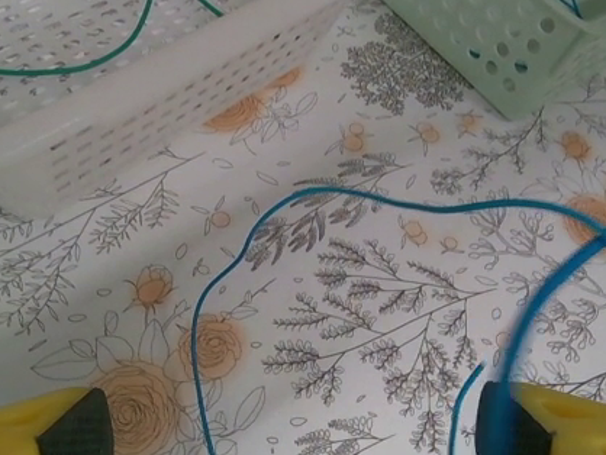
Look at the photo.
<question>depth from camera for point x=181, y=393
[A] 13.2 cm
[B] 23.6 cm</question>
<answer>[B] 23.6 cm</answer>
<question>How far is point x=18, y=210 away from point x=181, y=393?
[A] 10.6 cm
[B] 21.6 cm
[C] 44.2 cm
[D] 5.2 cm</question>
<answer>[A] 10.6 cm</answer>
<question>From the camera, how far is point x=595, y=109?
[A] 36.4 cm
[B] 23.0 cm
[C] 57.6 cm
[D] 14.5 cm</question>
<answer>[A] 36.4 cm</answer>
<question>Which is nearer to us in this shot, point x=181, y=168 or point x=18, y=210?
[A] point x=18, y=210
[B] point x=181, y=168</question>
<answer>[A] point x=18, y=210</answer>
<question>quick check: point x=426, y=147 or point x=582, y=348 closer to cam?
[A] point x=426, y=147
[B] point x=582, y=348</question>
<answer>[B] point x=582, y=348</answer>
